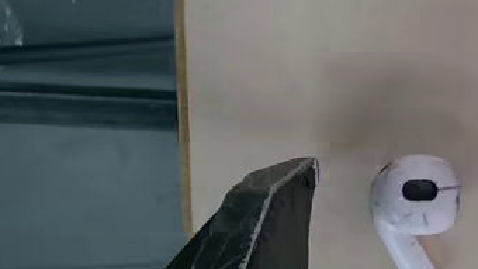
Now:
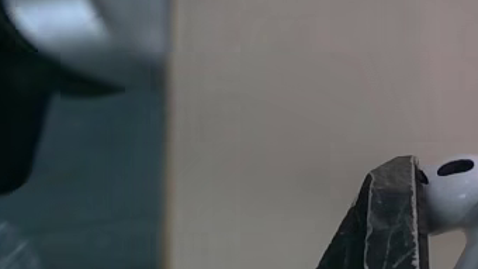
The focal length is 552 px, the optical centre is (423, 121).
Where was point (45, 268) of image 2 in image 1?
[21, 20]
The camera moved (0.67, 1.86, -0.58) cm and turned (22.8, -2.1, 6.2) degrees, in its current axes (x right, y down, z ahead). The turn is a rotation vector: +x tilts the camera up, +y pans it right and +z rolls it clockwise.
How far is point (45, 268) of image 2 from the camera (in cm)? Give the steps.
Match in image 1: (21, 20)
Lens distortion: too large to triangulate
Depth by eye ≈ 77.1 cm
